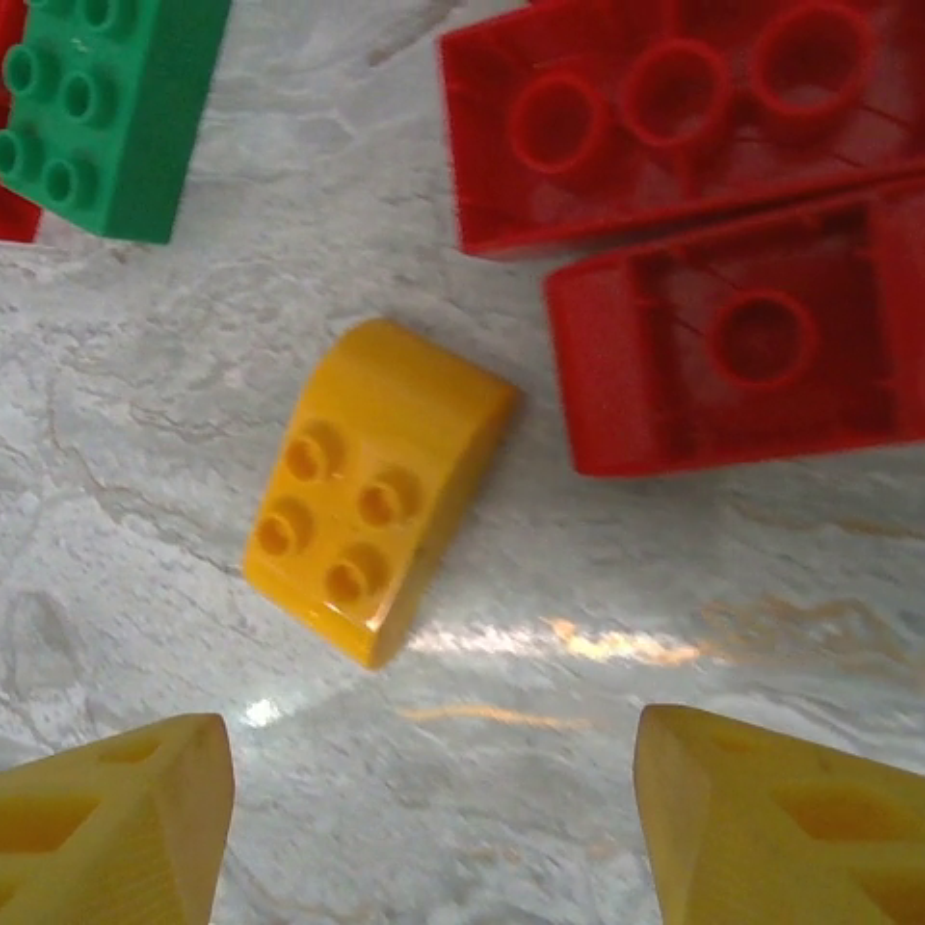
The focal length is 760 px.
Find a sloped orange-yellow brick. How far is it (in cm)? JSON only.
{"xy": [376, 482], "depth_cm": 12.7}
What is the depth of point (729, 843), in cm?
6.8
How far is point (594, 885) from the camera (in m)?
0.146
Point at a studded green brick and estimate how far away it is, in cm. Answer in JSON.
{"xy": [106, 106], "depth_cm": 13.9}
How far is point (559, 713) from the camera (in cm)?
14.3
